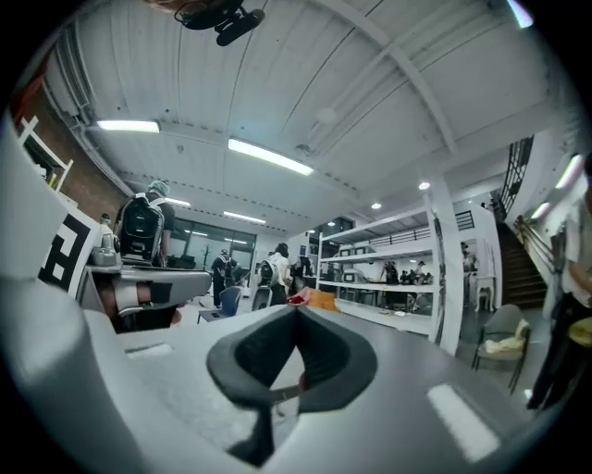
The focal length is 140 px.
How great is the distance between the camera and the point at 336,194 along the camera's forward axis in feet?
10.193

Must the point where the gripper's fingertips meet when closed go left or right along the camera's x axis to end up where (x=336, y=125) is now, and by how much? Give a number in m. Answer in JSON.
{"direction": "right", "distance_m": 0.534}

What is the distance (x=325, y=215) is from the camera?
3946mm

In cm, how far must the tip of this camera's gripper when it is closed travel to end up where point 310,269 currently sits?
602.0

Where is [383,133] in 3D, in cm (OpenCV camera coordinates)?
(120.1, -140.6, 148.4)

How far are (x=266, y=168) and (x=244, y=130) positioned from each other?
2.780 feet

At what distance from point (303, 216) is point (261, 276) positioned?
2728 mm

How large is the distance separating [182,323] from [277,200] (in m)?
3.382

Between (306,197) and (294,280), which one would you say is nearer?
(306,197)

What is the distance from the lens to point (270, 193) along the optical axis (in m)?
3.301

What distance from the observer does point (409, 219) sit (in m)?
1.522

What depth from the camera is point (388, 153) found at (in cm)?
177.6

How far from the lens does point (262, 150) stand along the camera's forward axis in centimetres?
162.5

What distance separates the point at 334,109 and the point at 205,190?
350.6 cm

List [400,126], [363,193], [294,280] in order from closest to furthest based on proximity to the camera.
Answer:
[400,126] → [363,193] → [294,280]

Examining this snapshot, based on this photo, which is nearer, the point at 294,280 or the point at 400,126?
the point at 400,126

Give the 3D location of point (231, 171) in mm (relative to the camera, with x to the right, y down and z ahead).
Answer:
(-1348, -1321, 2589)

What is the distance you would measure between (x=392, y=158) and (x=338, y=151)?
0.933m

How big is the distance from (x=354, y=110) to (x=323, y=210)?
9.025ft

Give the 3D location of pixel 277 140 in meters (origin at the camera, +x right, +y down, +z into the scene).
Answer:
(-0.297, -1.441, 1.858)

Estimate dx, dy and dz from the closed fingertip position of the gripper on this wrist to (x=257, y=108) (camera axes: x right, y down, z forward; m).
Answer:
(-0.489, -1.664, 1.265)

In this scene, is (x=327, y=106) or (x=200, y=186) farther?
(x=200, y=186)

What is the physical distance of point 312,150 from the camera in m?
1.999

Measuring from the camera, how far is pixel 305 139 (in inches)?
71.38

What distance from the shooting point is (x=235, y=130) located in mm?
1669

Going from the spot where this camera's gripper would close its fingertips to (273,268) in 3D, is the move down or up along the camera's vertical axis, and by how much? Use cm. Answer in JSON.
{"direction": "down", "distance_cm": 44.8}

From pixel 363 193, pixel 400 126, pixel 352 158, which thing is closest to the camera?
pixel 400 126
